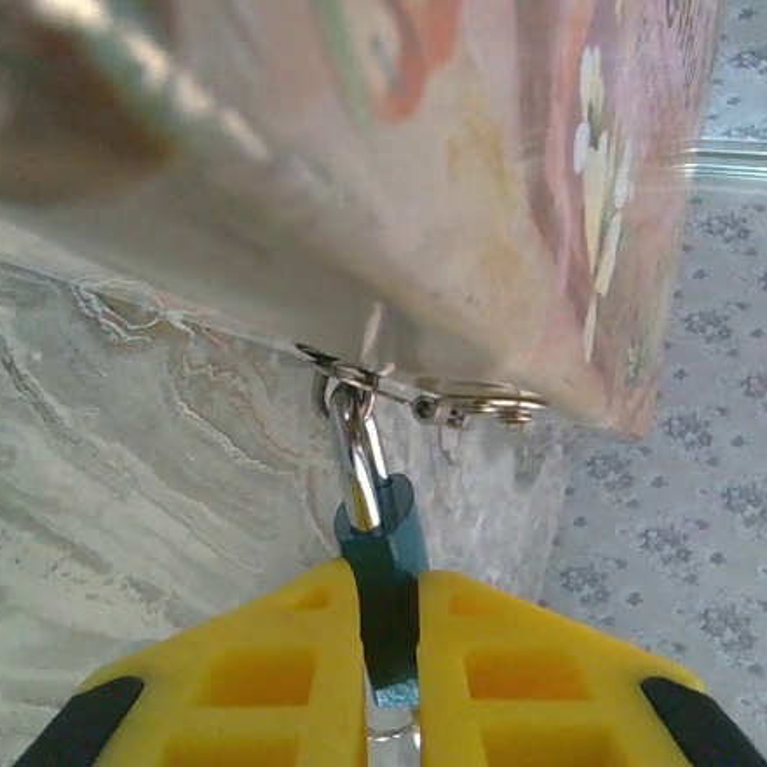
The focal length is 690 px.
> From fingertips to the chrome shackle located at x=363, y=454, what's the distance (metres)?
0.022 m
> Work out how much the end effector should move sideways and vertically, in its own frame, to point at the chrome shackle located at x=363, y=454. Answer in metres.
left by 0.004 m, up by 0.020 m
